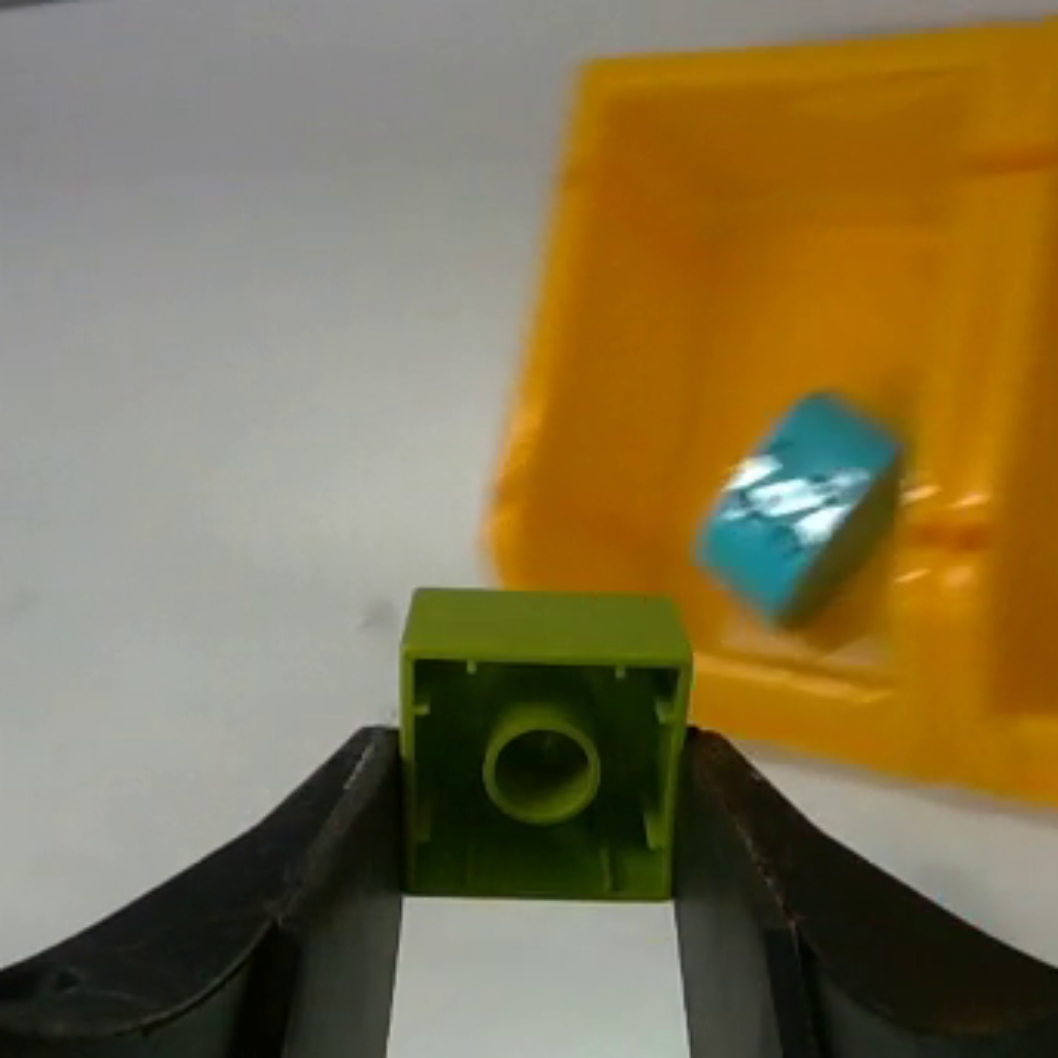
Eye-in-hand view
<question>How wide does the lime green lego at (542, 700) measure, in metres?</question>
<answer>About 0.03 m.</answer>
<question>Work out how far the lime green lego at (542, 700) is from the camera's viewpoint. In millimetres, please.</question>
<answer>About 139 mm.</answer>
